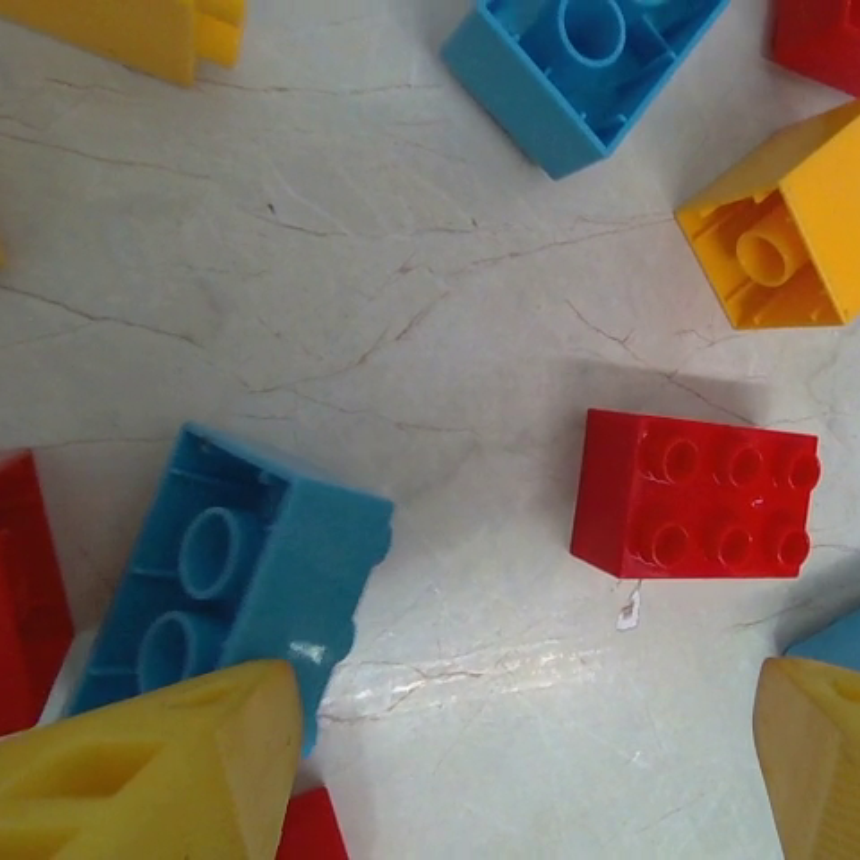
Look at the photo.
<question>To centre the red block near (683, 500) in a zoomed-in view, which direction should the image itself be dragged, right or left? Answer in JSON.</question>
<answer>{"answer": "left"}</answer>
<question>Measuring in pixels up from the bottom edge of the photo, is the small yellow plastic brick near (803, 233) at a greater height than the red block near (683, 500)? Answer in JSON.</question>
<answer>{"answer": "yes"}</answer>
